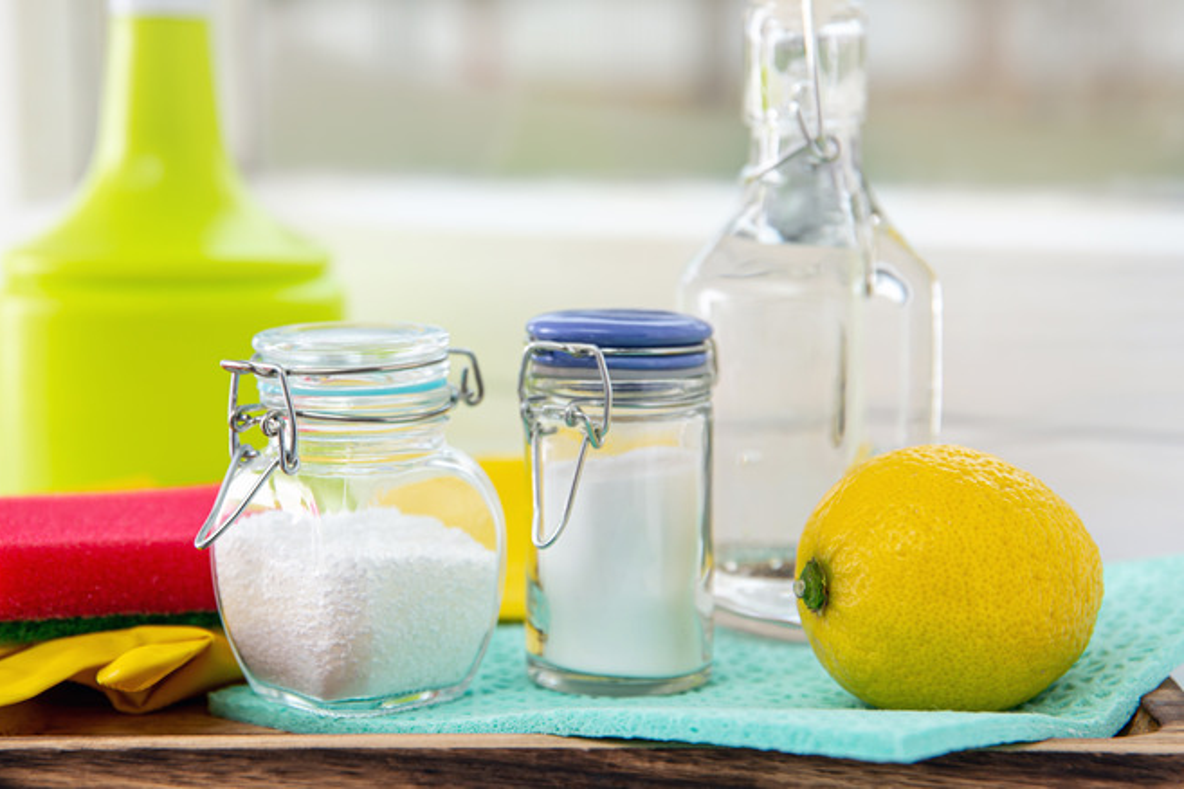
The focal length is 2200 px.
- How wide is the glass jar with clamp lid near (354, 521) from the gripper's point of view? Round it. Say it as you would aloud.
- Three inches
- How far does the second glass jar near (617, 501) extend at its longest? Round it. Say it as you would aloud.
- Four inches
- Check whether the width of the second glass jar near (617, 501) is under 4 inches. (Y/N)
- Y
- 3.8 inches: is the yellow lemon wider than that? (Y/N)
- N
